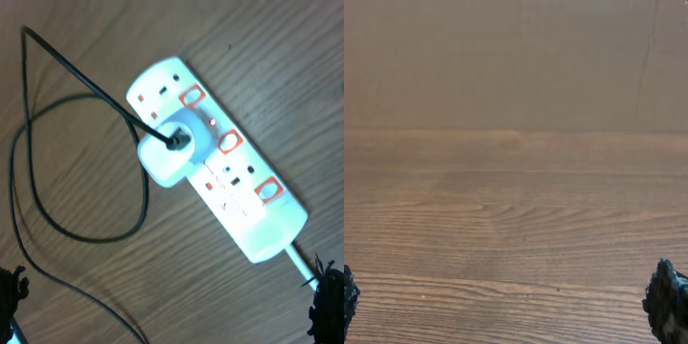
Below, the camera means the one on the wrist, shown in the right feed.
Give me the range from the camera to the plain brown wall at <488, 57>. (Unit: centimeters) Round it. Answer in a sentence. From the lens, the plain brown wall at <488, 57> is about 57 centimetres away.
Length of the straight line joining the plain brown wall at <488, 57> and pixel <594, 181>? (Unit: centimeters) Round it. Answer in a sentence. The plain brown wall at <488, 57> and pixel <594, 181> sit about 30 centimetres from each other.
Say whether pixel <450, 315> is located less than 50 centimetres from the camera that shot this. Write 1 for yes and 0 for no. 1
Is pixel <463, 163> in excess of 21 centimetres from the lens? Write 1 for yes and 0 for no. 1
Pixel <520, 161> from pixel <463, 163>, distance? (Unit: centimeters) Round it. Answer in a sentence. The 3D distance between pixel <520, 161> and pixel <463, 163> comes to 9 centimetres.
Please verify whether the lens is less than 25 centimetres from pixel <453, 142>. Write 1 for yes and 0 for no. 0
